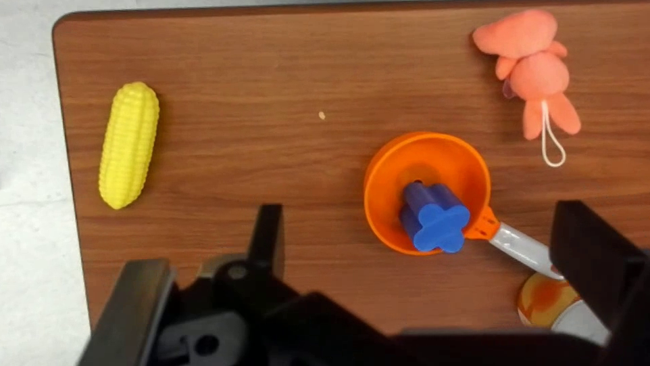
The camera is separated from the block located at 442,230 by 32.2 cm.
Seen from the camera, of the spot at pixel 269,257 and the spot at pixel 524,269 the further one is the spot at pixel 524,269.
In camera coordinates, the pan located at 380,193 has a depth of 35.5 cm.
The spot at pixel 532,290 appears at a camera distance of 36.9 cm.
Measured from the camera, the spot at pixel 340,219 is 37.4 cm away.
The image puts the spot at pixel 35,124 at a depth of 108.2 cm.
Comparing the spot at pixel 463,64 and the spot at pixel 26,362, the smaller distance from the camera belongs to the spot at pixel 463,64.
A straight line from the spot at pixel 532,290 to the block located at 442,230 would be 10.4 cm long.
